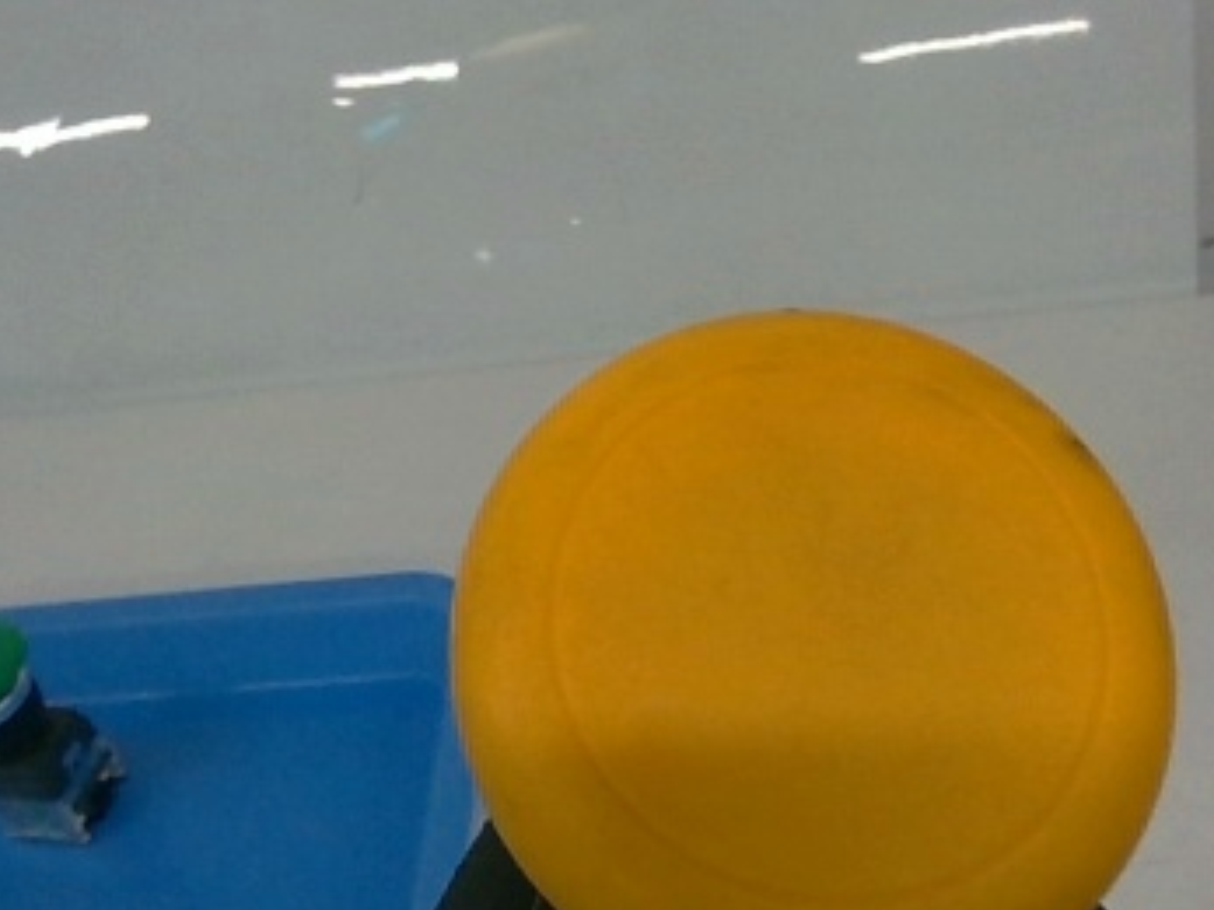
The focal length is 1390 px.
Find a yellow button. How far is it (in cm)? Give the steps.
Pixel: (816, 628)
Opposite edges: (456, 668), (1170, 668)
Span in the image = 1170 - 456 = 714 px
Actual span ≈ 3.7 cm
Depth = focal length × actual span / span in the image = 1390 × 3.7 / 714 = 7.2 cm
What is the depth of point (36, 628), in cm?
49.9
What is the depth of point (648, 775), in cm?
6.8
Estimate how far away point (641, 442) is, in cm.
7.4
